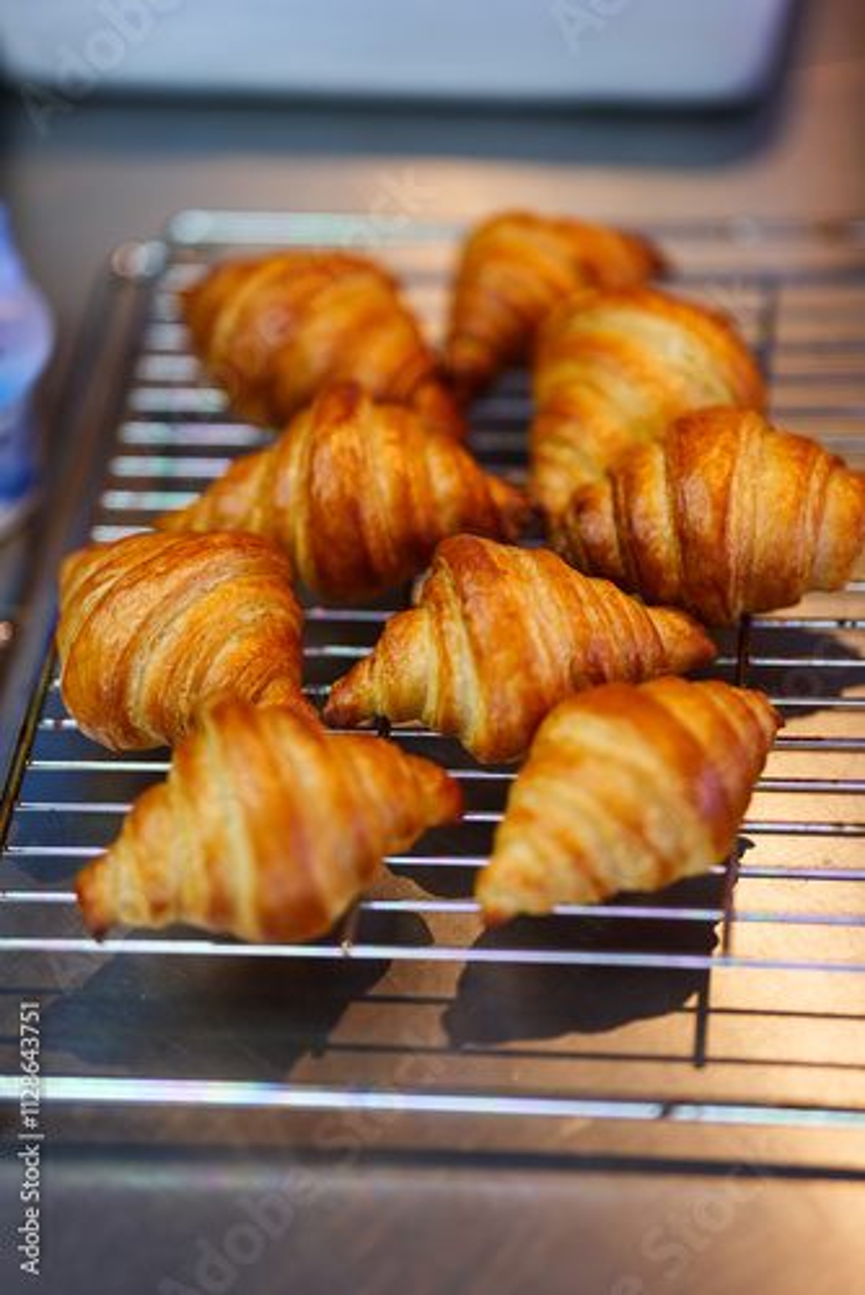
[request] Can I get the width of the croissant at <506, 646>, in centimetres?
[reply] 6.0
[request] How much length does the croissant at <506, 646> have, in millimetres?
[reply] 103
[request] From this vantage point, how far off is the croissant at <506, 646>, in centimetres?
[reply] 54.8
